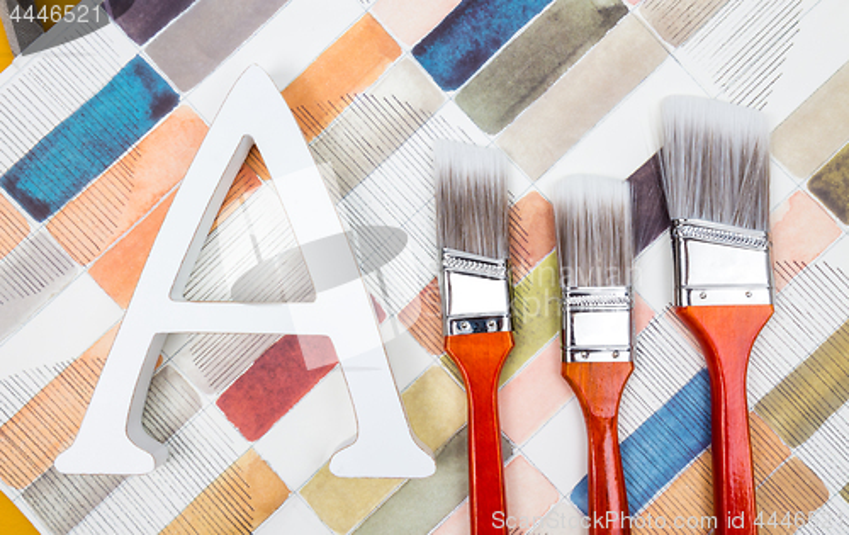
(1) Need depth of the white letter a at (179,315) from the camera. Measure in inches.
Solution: 12.9 inches
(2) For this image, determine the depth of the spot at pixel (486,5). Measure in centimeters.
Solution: 35.3 centimeters
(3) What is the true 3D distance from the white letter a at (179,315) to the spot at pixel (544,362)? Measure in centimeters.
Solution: 19.4 centimeters
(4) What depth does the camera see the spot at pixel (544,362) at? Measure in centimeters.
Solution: 35.2 centimeters
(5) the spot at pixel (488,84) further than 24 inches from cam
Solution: No
